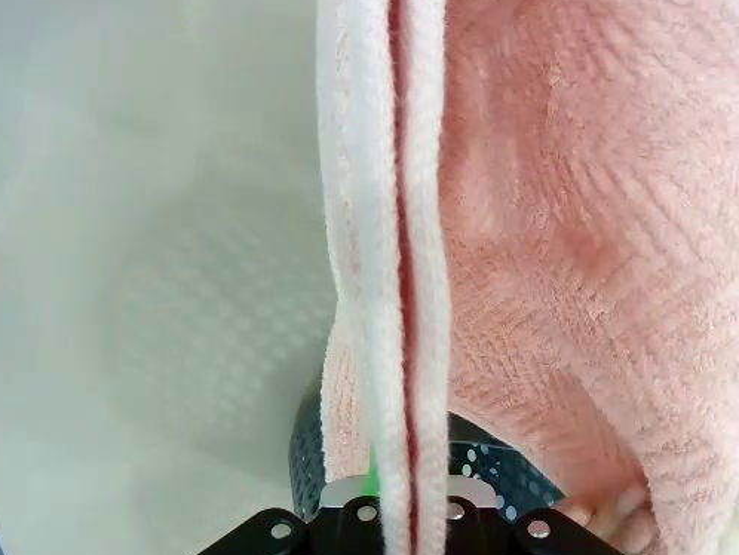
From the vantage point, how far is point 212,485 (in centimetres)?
53.3

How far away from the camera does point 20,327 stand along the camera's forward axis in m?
0.44

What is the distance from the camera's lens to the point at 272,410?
1.751 feet

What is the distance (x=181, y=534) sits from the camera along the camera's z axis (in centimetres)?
53.5

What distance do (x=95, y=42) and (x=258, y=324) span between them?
309 millimetres

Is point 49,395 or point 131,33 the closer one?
point 131,33

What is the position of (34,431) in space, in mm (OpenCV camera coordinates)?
(-345, 151, 459)

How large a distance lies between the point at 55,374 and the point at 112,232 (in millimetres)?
154

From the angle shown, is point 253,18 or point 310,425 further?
point 310,425

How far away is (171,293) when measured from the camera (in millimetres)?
476

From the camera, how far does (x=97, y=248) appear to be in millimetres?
446

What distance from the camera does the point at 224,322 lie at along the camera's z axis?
1.635ft

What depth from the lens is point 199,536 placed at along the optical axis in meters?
0.54

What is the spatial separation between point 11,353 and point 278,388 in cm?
27.6

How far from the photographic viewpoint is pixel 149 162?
444 millimetres

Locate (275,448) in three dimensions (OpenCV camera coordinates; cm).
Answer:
(-10.1, 18.1, 54.5)

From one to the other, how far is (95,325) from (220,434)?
6.65 inches

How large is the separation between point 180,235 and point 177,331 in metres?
0.09

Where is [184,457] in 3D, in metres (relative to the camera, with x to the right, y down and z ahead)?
(-0.195, 0.186, 0.516)

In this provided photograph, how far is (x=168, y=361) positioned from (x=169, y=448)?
98 millimetres

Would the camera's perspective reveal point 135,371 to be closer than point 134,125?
No
